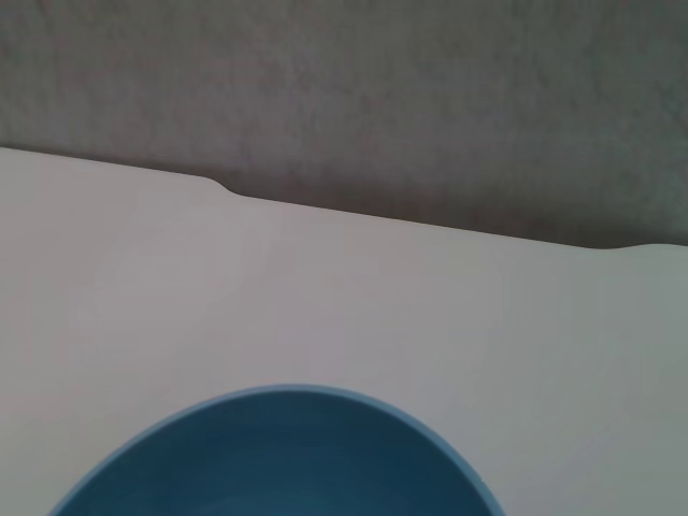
Prompt: What depth does the camera see pixel (581, 326) at?
Options: 84 cm | 43 cm | 22 cm | 163 cm
Response: 43 cm

Prompt: Tell which is farther away: pixel (542, 90) or pixel (238, 172).
Options: pixel (542, 90) | pixel (238, 172)
Response: pixel (238, 172)

Prompt: Please tell me the depth of pixel (506, 287) as seen from the camera.
Options: 70 cm | 46 cm | 31 cm
Response: 46 cm

Prompt: what is distance of pixel (399, 337) to the camera
Options: 14 cm | 43 cm | 24 cm | 75 cm
Response: 43 cm

Prompt: Quick one: pixel (20, 456) or pixel (416, 201), which is farther out from the camera?
Options: pixel (416, 201) | pixel (20, 456)
Response: pixel (416, 201)

